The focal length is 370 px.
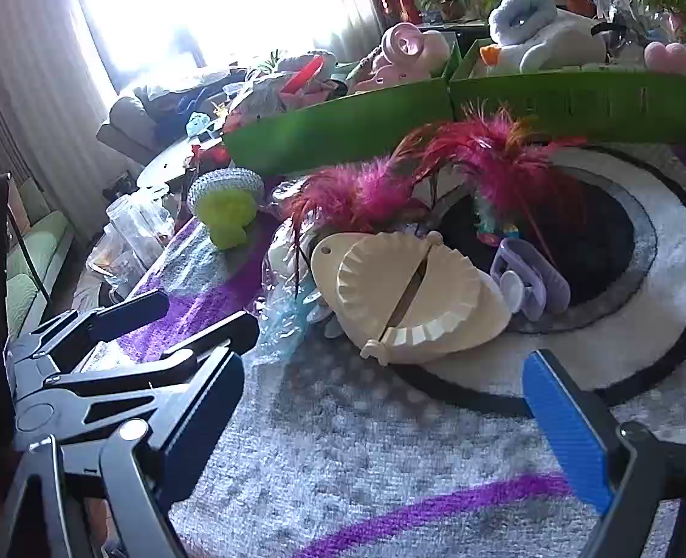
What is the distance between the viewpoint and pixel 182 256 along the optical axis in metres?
0.363

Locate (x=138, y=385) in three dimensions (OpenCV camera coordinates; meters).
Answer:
(-0.076, 0.040, 0.119)

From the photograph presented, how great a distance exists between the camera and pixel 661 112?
21.0cm

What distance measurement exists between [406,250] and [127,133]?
72.69 inches

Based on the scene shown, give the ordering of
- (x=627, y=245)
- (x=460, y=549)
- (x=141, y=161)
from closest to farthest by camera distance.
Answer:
1. (x=460, y=549)
2. (x=627, y=245)
3. (x=141, y=161)

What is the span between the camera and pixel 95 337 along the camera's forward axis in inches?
7.22

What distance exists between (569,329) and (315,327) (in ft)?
0.480

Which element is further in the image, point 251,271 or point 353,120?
point 353,120

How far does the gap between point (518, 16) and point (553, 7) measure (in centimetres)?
3.9

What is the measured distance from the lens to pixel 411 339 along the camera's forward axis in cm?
18.0

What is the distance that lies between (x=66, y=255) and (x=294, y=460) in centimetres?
268.9

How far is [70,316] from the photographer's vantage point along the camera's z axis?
0.189 m

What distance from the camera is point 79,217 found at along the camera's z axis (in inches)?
88.19

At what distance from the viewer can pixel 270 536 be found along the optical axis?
0.141 metres

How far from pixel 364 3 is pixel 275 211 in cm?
270.9

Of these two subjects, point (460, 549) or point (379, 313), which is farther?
point (379, 313)

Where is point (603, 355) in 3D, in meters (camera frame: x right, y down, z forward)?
(0.122, 0.039, 0.144)

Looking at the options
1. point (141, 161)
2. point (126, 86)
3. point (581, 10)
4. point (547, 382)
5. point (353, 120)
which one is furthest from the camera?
point (126, 86)

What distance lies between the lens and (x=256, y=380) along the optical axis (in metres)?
0.215

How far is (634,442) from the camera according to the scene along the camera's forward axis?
0.058 m

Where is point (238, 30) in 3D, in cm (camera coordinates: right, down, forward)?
(-79.2, -171.7, 214.5)

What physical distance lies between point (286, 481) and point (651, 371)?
181 mm

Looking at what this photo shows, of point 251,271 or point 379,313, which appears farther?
point 251,271
